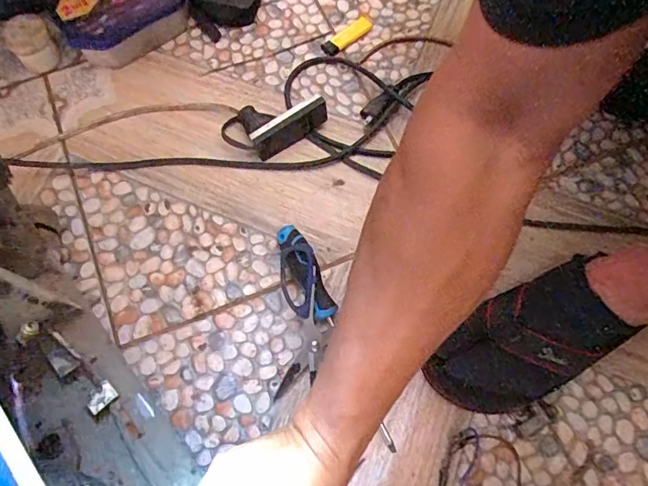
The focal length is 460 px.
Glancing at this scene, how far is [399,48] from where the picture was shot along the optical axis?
0.662m

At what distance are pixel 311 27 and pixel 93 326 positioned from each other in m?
0.503

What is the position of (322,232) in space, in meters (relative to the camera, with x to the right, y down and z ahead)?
(-0.003, -0.013, 0.566)

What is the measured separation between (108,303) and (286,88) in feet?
1.185

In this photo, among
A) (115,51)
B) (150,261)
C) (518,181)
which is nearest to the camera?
(518,181)

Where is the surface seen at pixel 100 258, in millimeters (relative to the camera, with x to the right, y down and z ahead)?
(-267, 19, 534)

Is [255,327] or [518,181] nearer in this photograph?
[518,181]

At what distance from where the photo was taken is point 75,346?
0.391 m

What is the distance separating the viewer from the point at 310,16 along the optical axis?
0.664 meters

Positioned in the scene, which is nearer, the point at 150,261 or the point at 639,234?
the point at 150,261

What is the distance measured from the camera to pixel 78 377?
0.402 m

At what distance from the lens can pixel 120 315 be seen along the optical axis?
51.7cm

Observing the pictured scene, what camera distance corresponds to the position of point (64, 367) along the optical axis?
388 millimetres

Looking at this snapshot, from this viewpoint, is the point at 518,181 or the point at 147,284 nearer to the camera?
the point at 518,181

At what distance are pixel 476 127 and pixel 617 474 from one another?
43.2 cm

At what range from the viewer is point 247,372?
0.507 meters

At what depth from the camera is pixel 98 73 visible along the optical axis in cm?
60.7

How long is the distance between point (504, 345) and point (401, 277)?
246mm

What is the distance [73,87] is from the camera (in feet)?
1.987

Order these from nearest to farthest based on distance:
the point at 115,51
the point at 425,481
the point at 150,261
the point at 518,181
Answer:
the point at 518,181
the point at 425,481
the point at 150,261
the point at 115,51

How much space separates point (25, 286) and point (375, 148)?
433 mm

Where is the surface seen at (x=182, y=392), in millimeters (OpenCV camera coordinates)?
(-153, 161, 497)

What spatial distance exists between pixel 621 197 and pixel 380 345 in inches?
18.54
